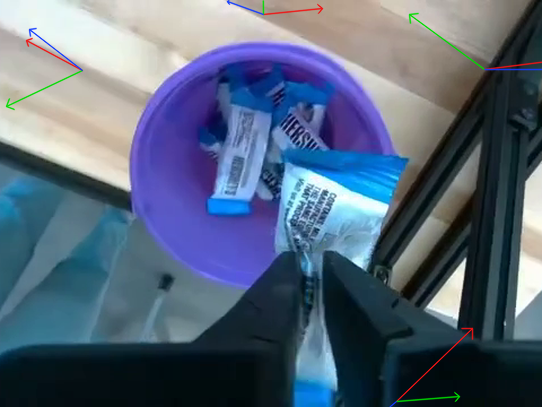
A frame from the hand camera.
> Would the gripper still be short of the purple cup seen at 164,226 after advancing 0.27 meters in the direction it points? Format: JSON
{"estimate": false}
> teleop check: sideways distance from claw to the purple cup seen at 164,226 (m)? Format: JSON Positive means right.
{"right_m": -0.083}
